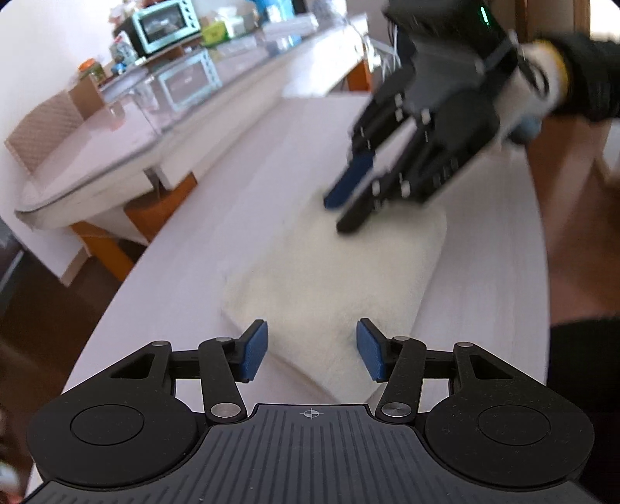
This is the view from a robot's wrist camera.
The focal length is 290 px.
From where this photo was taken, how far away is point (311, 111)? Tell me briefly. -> I'd say 417 mm.
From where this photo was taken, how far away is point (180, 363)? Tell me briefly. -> I'd say 89 mm.
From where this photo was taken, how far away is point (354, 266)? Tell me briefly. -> I'd say 206 mm.
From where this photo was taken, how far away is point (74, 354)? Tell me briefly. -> I'd say 1004 mm.
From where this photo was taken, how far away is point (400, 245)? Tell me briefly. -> I'd say 206 mm.
